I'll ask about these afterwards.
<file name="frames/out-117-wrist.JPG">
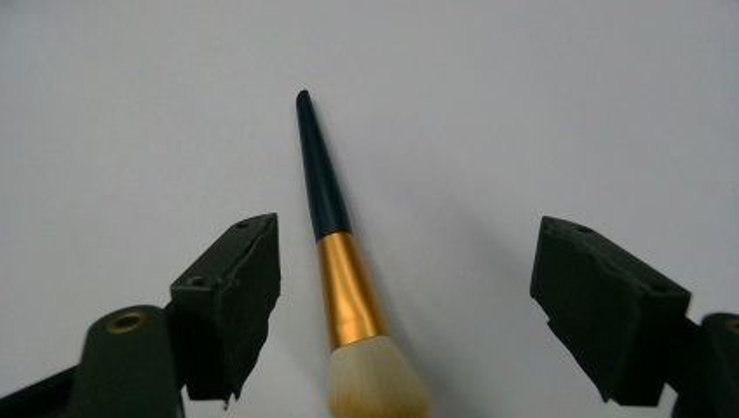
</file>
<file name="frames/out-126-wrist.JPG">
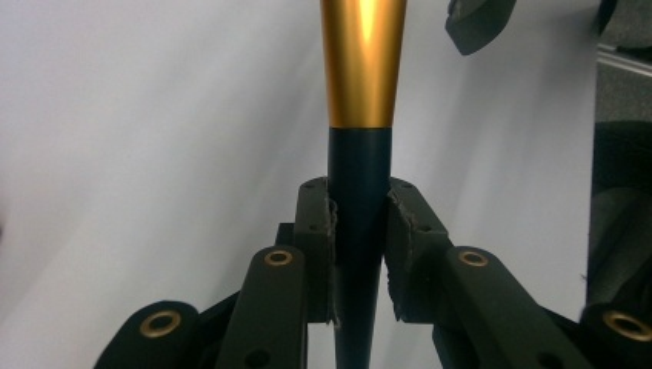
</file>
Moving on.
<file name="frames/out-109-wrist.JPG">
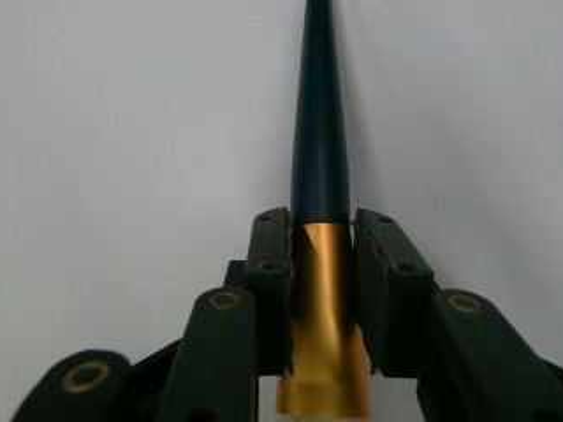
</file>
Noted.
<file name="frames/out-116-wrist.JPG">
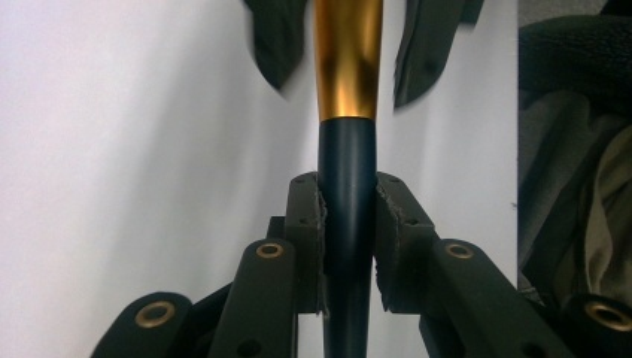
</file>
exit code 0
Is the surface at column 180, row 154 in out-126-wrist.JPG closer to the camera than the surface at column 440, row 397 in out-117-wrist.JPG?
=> No
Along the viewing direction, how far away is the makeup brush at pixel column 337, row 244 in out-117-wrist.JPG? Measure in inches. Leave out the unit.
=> 6
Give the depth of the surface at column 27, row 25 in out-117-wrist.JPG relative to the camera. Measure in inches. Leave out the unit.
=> 11
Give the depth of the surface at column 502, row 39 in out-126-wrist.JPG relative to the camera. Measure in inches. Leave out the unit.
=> 10
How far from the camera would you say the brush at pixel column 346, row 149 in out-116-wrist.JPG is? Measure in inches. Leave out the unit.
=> 3
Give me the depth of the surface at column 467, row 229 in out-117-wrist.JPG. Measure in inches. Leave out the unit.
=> 7
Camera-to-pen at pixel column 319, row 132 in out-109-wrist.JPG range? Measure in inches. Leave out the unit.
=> 4
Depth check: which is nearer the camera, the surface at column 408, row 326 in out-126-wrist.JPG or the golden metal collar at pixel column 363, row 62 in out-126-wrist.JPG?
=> golden metal collar at pixel column 363, row 62 in out-126-wrist.JPG
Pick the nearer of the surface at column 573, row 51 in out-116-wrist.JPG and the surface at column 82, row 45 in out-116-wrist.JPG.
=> surface at column 82, row 45 in out-116-wrist.JPG
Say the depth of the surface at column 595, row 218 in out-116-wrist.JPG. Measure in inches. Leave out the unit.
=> 9
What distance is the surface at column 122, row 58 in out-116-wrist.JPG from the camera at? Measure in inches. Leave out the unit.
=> 8
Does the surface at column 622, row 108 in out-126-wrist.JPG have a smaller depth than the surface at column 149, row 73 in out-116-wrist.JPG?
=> No
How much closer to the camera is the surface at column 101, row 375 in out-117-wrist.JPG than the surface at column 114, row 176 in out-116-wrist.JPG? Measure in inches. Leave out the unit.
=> 5
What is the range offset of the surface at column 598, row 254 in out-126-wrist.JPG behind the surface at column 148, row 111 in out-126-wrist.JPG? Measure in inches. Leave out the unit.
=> 2
